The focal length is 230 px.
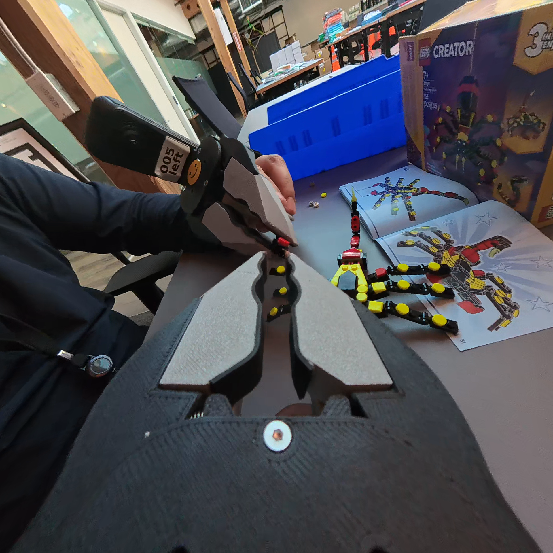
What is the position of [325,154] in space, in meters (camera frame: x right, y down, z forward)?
(0.084, -0.208, 0.397)

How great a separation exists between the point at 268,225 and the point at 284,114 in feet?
1.620

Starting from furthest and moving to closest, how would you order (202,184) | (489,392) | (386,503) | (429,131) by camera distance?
(429,131) → (202,184) → (489,392) → (386,503)

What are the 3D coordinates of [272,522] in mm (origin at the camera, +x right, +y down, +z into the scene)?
(-1, 41, 39)

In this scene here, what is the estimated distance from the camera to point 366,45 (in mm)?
3901

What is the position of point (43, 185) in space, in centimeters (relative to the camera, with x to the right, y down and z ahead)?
(-32.9, -12.9, 32.7)

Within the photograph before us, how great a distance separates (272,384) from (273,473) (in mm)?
142

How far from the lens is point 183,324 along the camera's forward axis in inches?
3.26

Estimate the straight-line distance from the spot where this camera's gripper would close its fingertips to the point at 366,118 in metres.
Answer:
0.329

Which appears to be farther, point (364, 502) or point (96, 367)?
point (96, 367)

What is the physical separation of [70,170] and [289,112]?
0.868 meters

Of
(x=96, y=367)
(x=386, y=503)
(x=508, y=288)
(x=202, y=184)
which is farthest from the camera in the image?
(x=96, y=367)

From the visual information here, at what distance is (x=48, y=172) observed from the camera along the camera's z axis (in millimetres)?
345

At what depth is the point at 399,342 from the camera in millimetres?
76

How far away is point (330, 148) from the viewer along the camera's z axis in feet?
1.275

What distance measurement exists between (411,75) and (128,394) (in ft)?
1.195

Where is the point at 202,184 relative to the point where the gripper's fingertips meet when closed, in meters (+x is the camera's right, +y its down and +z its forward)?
(-0.069, -0.073, 0.065)

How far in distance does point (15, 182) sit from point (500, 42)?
1.687ft

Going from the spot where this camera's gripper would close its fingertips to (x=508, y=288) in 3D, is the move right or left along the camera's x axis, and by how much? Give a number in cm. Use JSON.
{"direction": "right", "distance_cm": 16.6}

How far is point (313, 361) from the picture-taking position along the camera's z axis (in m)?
0.070

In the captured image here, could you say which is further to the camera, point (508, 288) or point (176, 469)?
point (508, 288)

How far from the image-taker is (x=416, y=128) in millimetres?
282

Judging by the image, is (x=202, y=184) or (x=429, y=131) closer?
(x=202, y=184)

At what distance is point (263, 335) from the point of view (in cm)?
21.3

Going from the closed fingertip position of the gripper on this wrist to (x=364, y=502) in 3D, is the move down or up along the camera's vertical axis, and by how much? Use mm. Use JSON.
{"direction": "down", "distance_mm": 54}

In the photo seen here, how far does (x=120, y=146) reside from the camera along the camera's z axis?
0.184 m

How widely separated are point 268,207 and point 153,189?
1.058m
